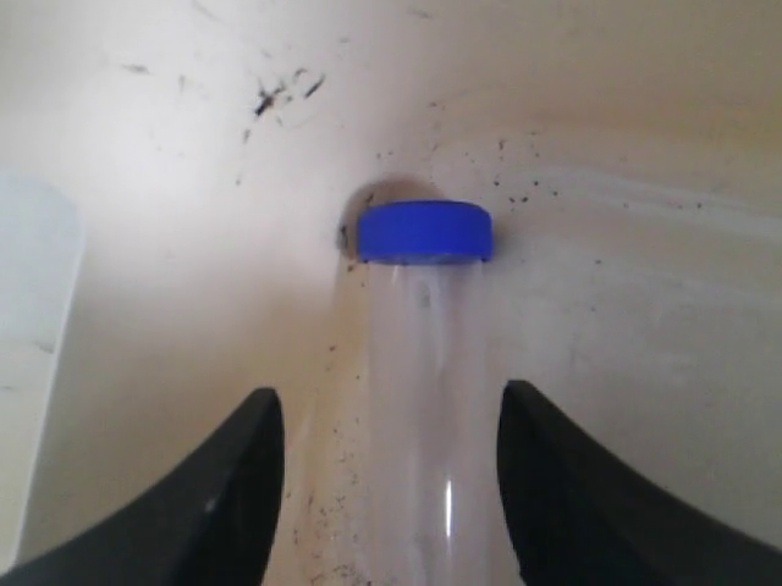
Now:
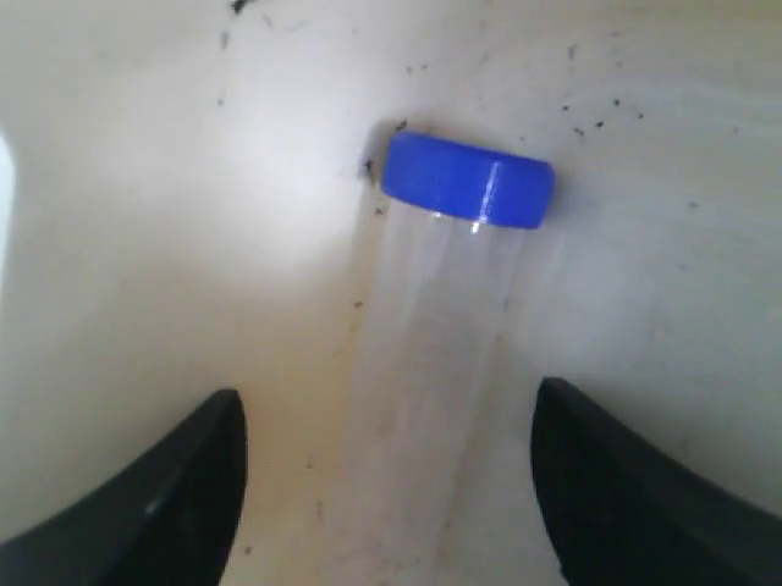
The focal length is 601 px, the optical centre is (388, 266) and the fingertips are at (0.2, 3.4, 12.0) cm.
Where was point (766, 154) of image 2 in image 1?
[646, 225]
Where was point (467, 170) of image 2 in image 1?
[434, 221]
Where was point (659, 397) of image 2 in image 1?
[585, 405]
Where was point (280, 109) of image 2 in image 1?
[280, 184]
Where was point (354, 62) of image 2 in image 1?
[338, 148]
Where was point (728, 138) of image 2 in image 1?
[620, 211]
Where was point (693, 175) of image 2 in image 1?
[598, 237]
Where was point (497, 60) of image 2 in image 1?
[445, 148]
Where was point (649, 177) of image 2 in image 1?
[568, 236]
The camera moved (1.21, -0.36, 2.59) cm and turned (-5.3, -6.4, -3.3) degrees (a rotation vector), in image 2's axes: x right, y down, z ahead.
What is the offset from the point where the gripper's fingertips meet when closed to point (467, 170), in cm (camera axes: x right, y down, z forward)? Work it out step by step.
In image 1: (434, 221)
Lens distortion: small
Without the rotation = (434, 221) rotated by (5.3, 6.4, 3.3) degrees = (508, 168)
Disparity in x = 508 − 467 = 41 px
Pixels from centre = 508 − 388 = 120 px
Depth = (focal length × move right − pixels from centre × move ahead) ÷ disparity = (601 × 1.21 − 120 × 2.59) ÷ 41 = (727.21 − 310.8) ÷ 41 = 416.41 ÷ 41 = 10.2 cm
Right of the camera = (x − centre x) × depth ÷ focal length = (467 − 388) × 10.2 ÷ 601 = 1.3 cm
Down from the camera = (y − centre y) × depth ÷ focal length = (170 − 266) × 10.2 ÷ 601 = -1.6 cm
Offset = (right, down, depth) − fingertips = (1.3, -1.6, 10.2) − (0.2, 3.4, 12.0) = (1.1, -5.0, -1.8) cm
Would the fingertips close on that exact spot? no
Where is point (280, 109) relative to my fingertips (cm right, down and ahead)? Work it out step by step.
In image 1: (280, 184)
Lens distortion: small
Without the rotation = (280, 184) rotated by (5.3, 6.4, 3.3) degrees = (353, 124)
Disparity in x = 353 − 280 = 73 px
Pixels from centre = 353 − 388 = -35 px
Depth = (focal length × move right − pixels from centre × move ahead) ÷ disparity = (601 × 1.21 − (-35) × 2.59) ÷ 73 = (727.21 − (-90.65)) ÷ 73 = 817.86 ÷ 73 = 11.2 cm
Right of the camera = (x − centre x) × depth ÷ focal length = (280 − 388) × 11.2 ÷ 601 = -2.0 cm
Down from the camera = (y − centre y) × depth ÷ focal length = (109 − 266) × 11.2 ÷ 601 = -2.9 cm
Offset = (right, down, depth) − fingertips = (-2.0, -2.9, 11.2) − (0.2, 3.4, 12.0) = (-2.2, -6.3, -0.8) cm
Would the fingertips close on that exact spot? no
